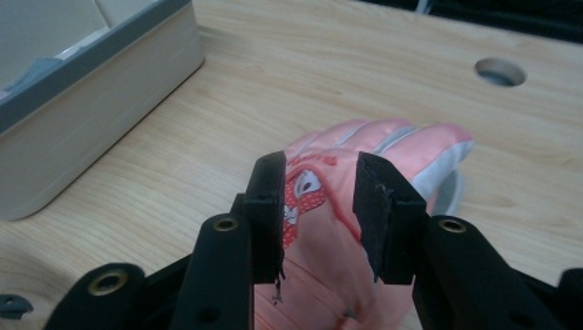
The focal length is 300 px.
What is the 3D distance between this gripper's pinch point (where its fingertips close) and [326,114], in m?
0.186

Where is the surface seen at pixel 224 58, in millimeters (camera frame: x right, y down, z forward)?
(-76, -125, 346)

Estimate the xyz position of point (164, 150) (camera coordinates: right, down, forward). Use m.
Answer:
(-0.114, -0.014, 0.269)

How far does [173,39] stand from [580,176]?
0.368 m

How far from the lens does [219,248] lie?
6.3 cm

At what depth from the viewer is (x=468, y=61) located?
0.327 metres

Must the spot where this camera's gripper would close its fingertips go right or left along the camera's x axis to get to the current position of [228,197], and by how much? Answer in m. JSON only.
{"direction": "left", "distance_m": 0.058}

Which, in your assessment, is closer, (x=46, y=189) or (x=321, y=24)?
(x=46, y=189)

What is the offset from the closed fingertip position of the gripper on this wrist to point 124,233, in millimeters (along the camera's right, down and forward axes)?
(-134, 42, 111)

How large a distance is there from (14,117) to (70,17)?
0.794ft

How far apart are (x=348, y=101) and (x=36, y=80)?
0.808 ft

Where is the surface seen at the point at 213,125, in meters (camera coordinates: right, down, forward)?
(-0.073, -0.038, 0.285)

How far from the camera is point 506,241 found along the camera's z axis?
8.20 inches

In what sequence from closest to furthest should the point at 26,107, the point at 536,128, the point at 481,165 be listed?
the point at 26,107 < the point at 481,165 < the point at 536,128

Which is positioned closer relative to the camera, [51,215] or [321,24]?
[51,215]

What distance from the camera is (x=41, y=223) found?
23.0 cm

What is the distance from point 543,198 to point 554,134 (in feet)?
0.251

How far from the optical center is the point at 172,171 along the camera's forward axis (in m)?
0.255

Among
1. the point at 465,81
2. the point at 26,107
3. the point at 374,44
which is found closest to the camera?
the point at 26,107

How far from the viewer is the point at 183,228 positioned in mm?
223

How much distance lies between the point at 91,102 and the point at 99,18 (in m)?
0.220

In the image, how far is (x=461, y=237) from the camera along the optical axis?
65mm

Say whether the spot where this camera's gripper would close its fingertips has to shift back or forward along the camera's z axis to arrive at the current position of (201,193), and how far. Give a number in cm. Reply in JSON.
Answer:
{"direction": "forward", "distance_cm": 12.9}

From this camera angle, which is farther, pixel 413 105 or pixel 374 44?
pixel 374 44

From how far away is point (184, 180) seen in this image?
0.249 metres

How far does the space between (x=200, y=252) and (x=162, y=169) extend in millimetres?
216

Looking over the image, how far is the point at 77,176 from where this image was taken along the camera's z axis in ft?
0.822
